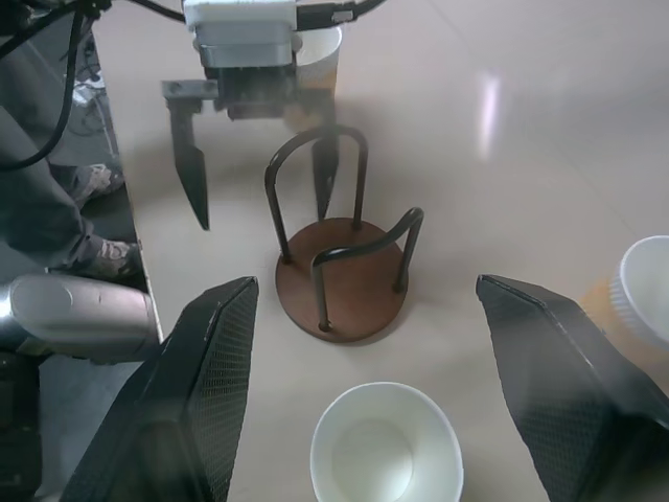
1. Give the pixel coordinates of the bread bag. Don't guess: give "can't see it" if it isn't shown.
can't see it
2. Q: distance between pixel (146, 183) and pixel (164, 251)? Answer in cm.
8 centimetres
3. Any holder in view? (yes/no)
yes
